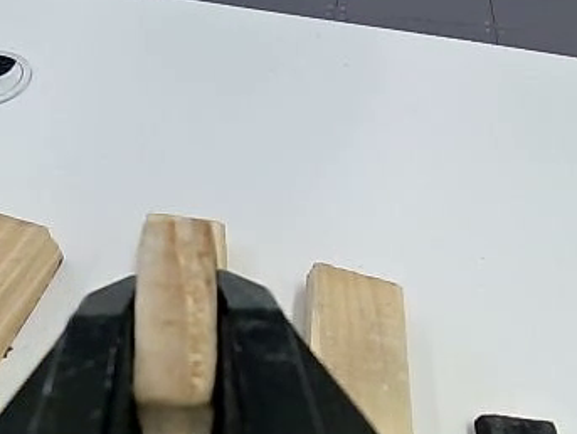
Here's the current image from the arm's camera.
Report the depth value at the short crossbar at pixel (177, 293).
~79 mm

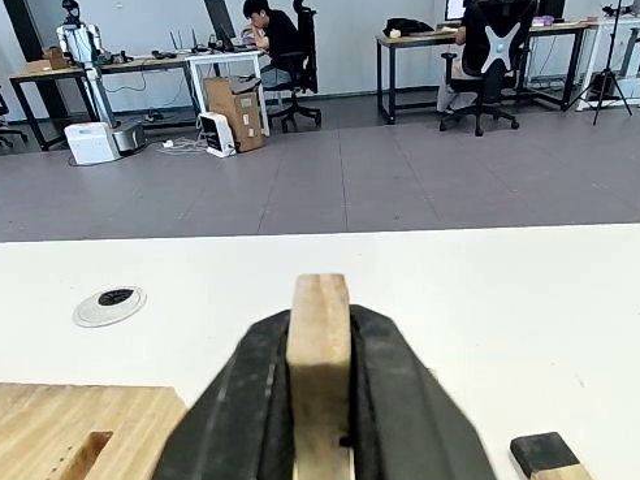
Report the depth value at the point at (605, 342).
~260 mm

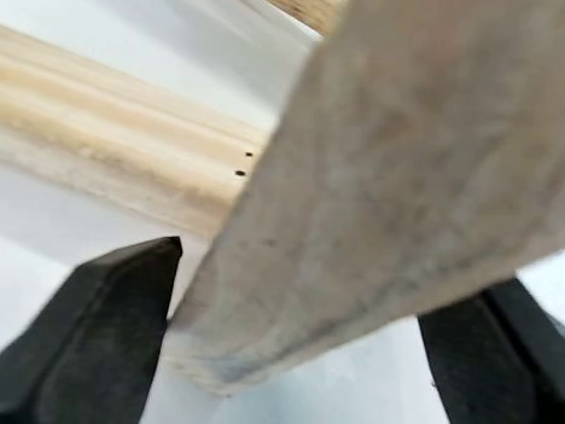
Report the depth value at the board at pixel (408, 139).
~45 mm

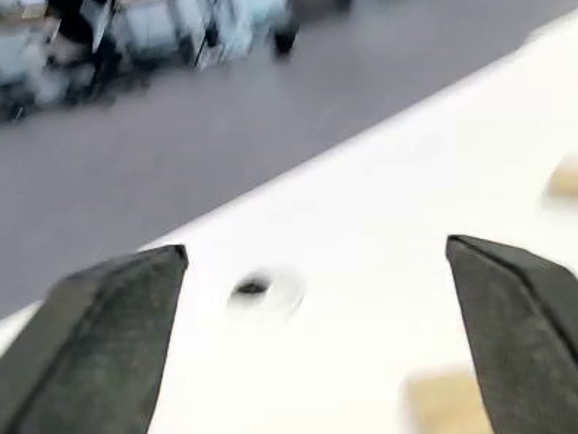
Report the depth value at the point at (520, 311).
~67 mm

